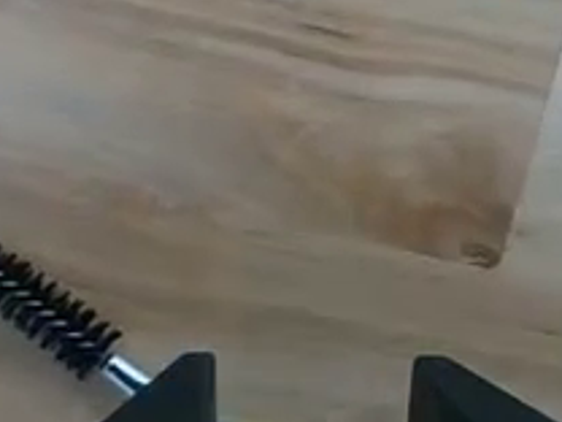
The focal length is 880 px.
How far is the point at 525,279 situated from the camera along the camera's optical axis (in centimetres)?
11.5

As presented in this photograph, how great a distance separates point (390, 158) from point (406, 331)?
23 millimetres

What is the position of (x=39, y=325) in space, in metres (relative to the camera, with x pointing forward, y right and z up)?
(0.112, -0.031, -0.015)

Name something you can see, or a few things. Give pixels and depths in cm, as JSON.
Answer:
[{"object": "thin spoolie brush", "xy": [31, 304], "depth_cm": 11.2}]

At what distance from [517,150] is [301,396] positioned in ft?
0.140

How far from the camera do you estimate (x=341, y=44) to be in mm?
109

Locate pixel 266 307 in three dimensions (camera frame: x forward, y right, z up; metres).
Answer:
(0.115, -0.002, -0.013)

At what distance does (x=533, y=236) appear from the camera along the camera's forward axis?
0.373 ft

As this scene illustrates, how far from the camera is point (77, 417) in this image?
11.8 centimetres

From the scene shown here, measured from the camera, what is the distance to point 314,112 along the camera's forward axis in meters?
0.110

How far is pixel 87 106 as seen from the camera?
110 mm

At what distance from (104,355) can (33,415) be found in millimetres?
14

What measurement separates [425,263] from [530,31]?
31 mm

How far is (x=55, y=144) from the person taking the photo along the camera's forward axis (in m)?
0.111

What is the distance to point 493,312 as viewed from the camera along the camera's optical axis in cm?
11.6
